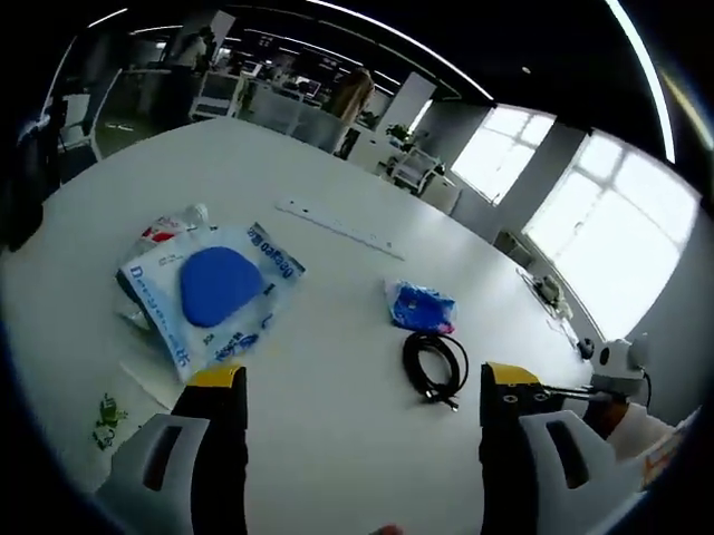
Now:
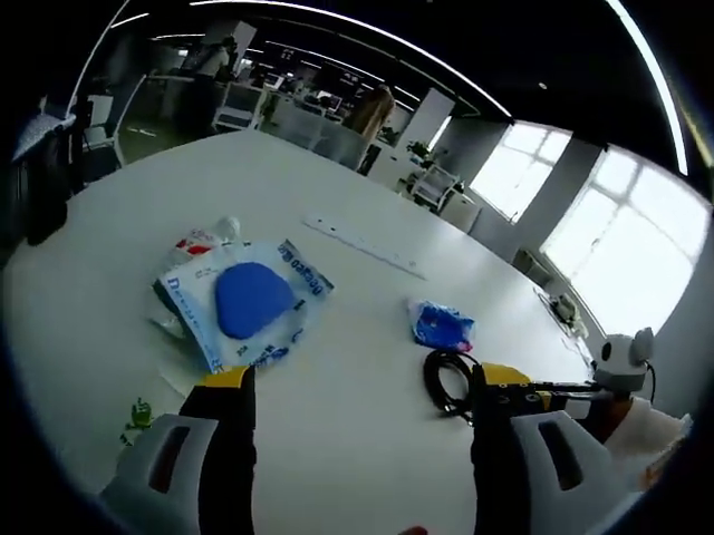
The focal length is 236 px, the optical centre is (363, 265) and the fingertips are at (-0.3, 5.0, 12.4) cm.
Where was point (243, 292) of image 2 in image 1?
[210, 278]
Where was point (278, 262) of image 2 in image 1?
[247, 246]
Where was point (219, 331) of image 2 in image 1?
[184, 320]
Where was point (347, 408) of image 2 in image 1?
[322, 396]
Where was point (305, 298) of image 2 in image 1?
[275, 281]
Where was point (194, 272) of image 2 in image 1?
[158, 259]
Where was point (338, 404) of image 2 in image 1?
[312, 391]
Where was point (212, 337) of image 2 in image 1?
[176, 327]
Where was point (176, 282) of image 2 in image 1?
[139, 271]
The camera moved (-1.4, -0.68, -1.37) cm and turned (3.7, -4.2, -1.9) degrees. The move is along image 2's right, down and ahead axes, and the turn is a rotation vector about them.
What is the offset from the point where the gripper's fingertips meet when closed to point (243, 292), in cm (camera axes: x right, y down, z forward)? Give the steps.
Same point in image 1: (210, 278)
Lens distortion: too large to triangulate
Estimated depth ~ 21.8 cm
Right of the camera ~ -12.3 cm
Down from the camera ~ 2.8 cm
Offset = (right, down, depth) - fingertips = (-12.3, 2.8, 21.8) - (-0.3, 5.0, 12.4) = (-12.0, -2.2, 9.4) cm
Between the fingers? no
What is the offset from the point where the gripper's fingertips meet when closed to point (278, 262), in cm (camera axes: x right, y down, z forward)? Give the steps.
Same point in image 1: (247, 246)
Lens distortion: too large to triangulate
Estimated depth ~ 29.7 cm
Right of the camera ~ -11.2 cm
Down from the camera ~ -0.3 cm
Offset = (right, down, depth) - fingertips = (-11.2, -0.3, 29.7) - (-0.3, 5.0, 12.4) = (-10.9, -5.3, 17.3) cm
Between the fingers? no
